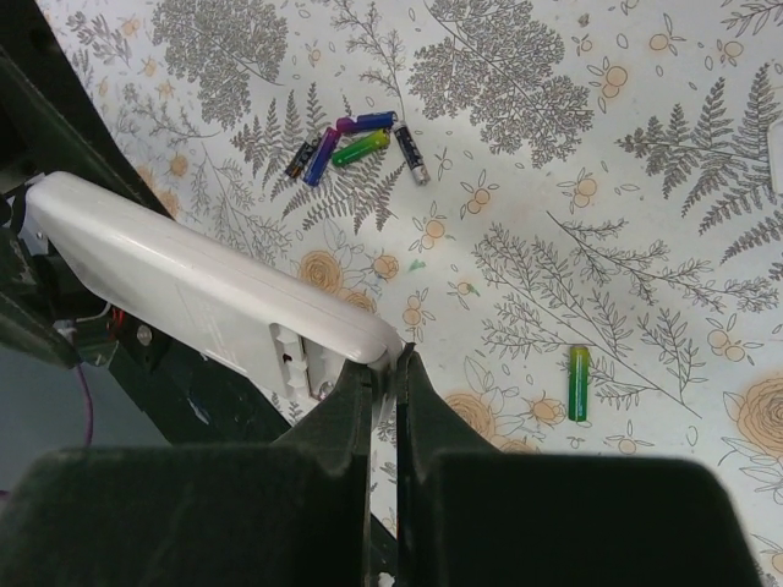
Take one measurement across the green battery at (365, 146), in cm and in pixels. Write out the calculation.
Physical size ≈ 4.4 cm
Endpoints: (332, 163), (388, 135)
Size in pixels = √((388 − 332)² + (163 − 135)²) = 63 px
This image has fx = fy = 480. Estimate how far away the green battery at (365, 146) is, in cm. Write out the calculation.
Depth = focal length × physical size / size in pixels = 480 × 4.4 / 63 = 33.5 cm
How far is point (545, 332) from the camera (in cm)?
28.8
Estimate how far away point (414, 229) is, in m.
0.320
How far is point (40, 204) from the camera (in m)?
0.149
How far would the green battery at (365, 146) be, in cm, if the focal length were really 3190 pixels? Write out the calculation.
Depth = focal length × physical size / size in pixels = 3190 × 4.4 / 63 = 222.8 cm
